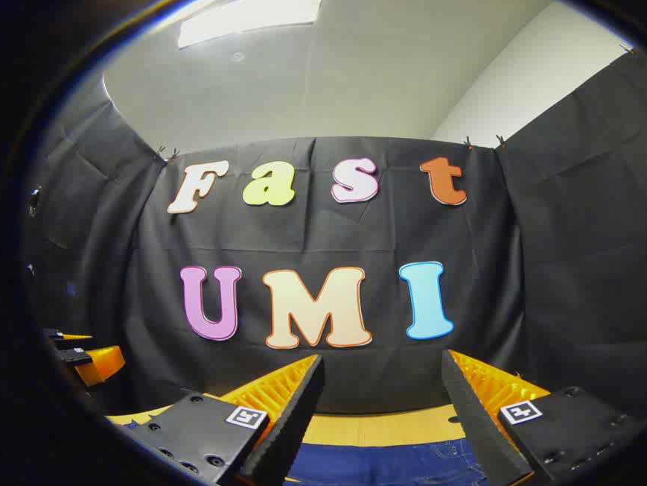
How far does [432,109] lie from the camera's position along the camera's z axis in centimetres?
134.8

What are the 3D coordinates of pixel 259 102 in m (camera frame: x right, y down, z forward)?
(-0.541, -1.125, 1.401)

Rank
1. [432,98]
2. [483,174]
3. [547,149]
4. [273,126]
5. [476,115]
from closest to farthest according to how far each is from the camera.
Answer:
[547,149], [483,174], [476,115], [432,98], [273,126]

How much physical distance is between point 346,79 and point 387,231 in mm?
1220

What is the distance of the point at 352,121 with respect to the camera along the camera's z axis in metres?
1.591

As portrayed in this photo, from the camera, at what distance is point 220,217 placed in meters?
0.841

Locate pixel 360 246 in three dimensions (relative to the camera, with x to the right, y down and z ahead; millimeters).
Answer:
(121, 12, 772)

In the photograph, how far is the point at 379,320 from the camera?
695mm

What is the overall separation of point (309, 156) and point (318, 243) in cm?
40.1

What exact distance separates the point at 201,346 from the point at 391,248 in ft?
2.720

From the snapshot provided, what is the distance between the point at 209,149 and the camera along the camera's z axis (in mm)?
927

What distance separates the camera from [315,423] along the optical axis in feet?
1.859

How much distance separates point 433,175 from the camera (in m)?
0.809

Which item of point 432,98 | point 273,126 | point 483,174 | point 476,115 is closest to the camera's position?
point 483,174

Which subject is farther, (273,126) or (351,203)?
(273,126)

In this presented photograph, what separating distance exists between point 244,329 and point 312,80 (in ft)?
5.194

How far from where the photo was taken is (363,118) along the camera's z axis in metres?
1.552

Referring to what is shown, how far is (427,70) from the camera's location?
1.002 m

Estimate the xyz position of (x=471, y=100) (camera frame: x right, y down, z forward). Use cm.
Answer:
(83.5, -104.1, 101.0)

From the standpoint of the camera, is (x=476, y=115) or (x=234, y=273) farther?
(x=476, y=115)

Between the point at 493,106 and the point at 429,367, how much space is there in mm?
1457

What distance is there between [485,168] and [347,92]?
1.086 meters

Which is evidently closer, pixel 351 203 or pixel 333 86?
pixel 351 203
